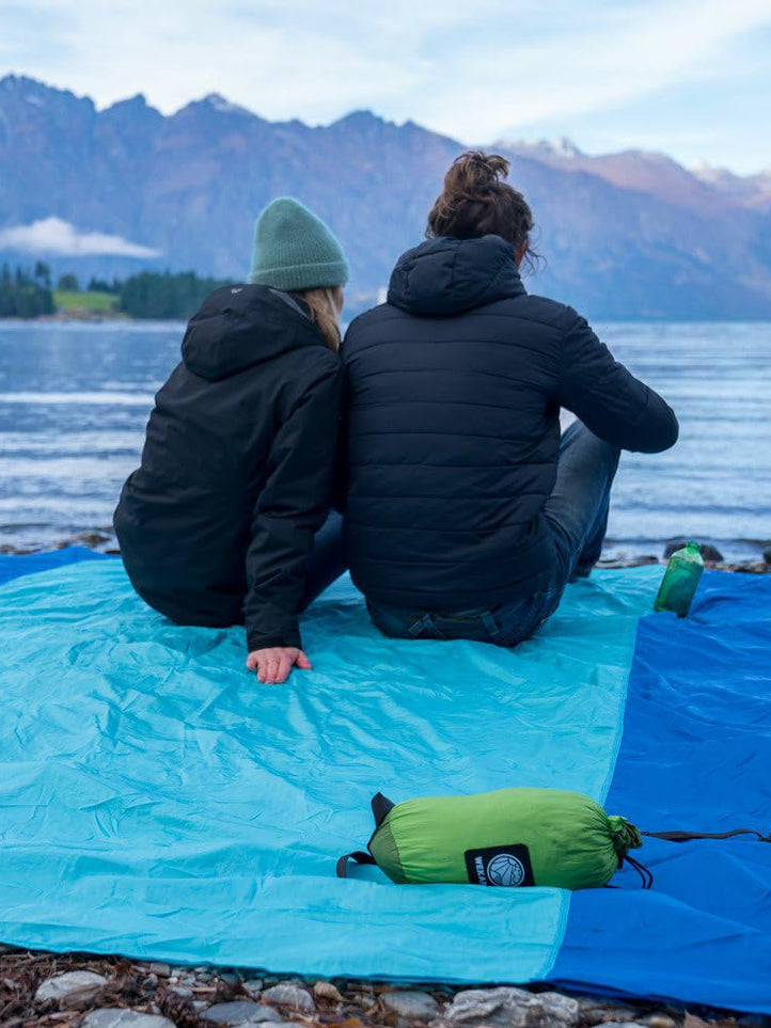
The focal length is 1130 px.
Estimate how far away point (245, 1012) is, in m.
2.60
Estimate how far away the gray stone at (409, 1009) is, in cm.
260.9
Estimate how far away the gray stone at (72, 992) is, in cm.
268.0
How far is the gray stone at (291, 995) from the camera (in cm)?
266.4
